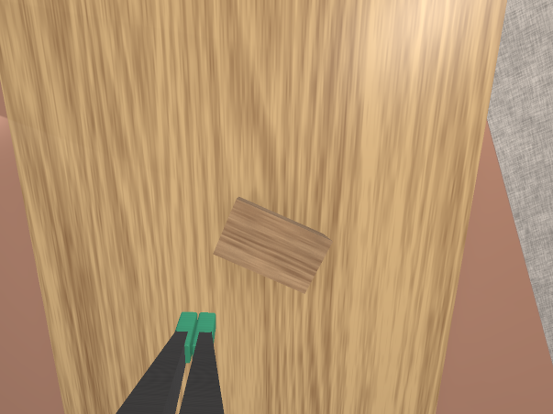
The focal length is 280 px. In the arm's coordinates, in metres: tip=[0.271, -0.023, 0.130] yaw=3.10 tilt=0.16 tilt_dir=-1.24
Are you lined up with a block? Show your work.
Block: at (271, 245)
Going straight down, the gripper lands at: (216, 277)
Gap right in the image ≈ 0.041 m
Gap up in the image ≈ 0.035 m
Image right, in the arm's axes = (cos(yaw), sin(yaw)) = (cos(3.10), sin(3.10)) = (-0.999, 0.042)
Image up, in the arm's axes = (-sin(yaw), cos(yaw)) = (-0.042, -0.999)
Move = gap right × image right + gap up × image up = 0.041 × (-0.999, 0.042) + 0.035 × (-0.042, -0.999) = (-0.042, -0.033) m
Target = tip + move = (0.271, -0.023) + (-0.042, -0.033) = (0.229, -0.056) m
Length of the move = √((-0.042)² + (-0.033)²) = 0.053 m
Lined up (within 0.02 m)? 0.053 ≥ 0.02, so no
